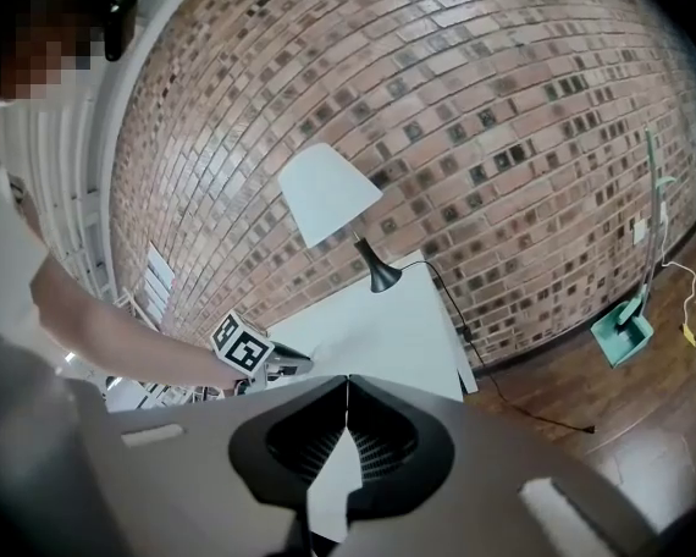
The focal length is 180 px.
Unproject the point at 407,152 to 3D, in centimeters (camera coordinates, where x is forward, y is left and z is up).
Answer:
(42.4, -15.5, 33.4)

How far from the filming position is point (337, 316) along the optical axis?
0.51 metres

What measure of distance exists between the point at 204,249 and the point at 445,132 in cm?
103.1

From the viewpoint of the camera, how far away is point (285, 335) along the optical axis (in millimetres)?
659

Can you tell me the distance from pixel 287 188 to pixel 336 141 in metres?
0.22

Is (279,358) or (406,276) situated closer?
(279,358)

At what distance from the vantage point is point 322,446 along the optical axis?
0.08 meters

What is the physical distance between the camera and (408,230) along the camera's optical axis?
0.53 metres

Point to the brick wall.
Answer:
(506, 123)

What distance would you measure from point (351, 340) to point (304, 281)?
1.266 ft

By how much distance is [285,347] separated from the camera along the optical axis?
37.7cm

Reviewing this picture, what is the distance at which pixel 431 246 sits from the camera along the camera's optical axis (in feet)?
1.74

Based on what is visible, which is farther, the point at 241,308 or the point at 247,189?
the point at 241,308

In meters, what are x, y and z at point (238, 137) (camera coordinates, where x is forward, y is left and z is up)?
(0.479, 0.360, 0.473)

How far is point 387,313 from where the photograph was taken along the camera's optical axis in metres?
0.38

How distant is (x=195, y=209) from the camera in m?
0.65

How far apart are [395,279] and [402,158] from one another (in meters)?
0.32

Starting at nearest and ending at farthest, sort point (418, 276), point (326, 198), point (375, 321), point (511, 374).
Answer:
point (326, 198)
point (375, 321)
point (418, 276)
point (511, 374)
